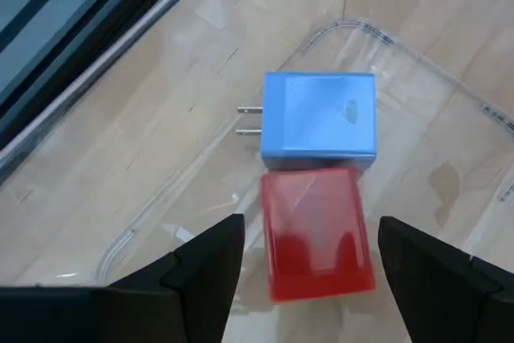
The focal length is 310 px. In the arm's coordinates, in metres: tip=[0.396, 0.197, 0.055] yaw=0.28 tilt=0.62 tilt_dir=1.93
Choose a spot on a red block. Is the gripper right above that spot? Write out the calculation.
Red block: pixel (318, 233)
Spot straight below the gripper: (308, 234)
Error right in the picture ≈ 0.005 m
Error up in the picture ≈ 0.001 m
Picture right, in the arm's axes = (cos(yaw), sin(yaw)) = (cos(0.28), sin(0.28)) = (0.961, 0.276)
Picture up, in the arm's axes = (-sin(yaw), cos(yaw)) = (-0.276, 0.961)
Move = error right × picture right + error up × picture up = 0.005 × (0.961, 0.276) + 0.001 × (-0.276, 0.961) = (0.005, 0.002) m
Target = tip + move = (0.396, 0.197) + (0.005, 0.002) = (0.401, 0.199) m
Distance to move = √(0.005² + 0.002²) = 0.005 m
Lined up (within 0.02 m)? 0.005 < 0.02, so yes
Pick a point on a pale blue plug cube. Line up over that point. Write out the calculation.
Pale blue plug cube: pixel (319, 113)
Spot straight below the gripper: (308, 234)
Error right in the picture ≈ 0.007 m
Error up in the picture ≈ 0.058 m
Picture right, in the arm's axes = (cos(yaw), sin(yaw)) = (cos(0.28), sin(0.28)) = (0.961, 0.276)
Picture up, in the arm's axes = (-sin(yaw), cos(yaw)) = (-0.276, 0.961)
Move = error right × picture right + error up × picture up = 0.007 × (0.961, 0.276) + 0.058 × (-0.276, 0.961) = (-0.009, 0.058) m
Target = tip + move = (0.396, 0.197) + (-0.009, 0.058) = (0.387, 0.255) m
Distance to move = √((-0.009)² + 0.058²) = 0.059 m
Lined up before the move (within 0.02 m)? 0.059 ≥ 0.02, so no
